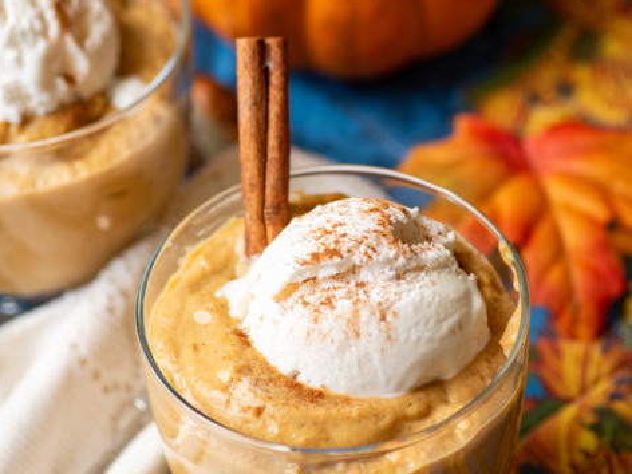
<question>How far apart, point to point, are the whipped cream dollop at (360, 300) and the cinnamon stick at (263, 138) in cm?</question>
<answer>5.6</answer>
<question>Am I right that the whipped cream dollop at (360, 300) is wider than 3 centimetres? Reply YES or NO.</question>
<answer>YES.</answer>
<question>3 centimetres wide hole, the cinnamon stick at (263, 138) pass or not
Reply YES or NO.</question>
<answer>YES.</answer>
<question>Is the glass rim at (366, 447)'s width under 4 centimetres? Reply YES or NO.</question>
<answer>NO.</answer>
